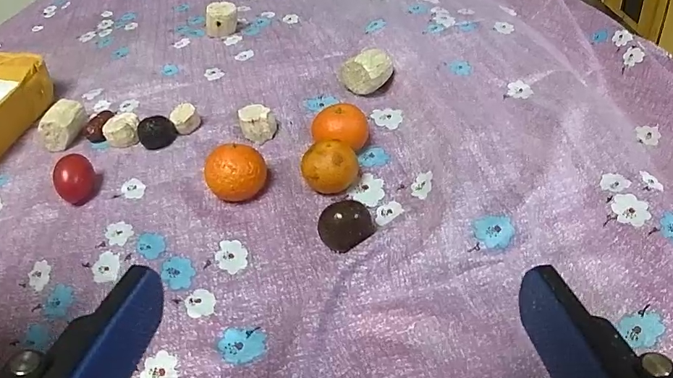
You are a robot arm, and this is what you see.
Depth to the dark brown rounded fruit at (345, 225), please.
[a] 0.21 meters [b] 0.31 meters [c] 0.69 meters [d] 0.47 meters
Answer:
[a]
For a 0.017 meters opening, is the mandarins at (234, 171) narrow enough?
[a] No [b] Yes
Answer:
[a]
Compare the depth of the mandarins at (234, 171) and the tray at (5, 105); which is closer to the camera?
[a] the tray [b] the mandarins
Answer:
[b]
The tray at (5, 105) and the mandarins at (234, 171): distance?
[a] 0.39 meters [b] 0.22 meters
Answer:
[b]
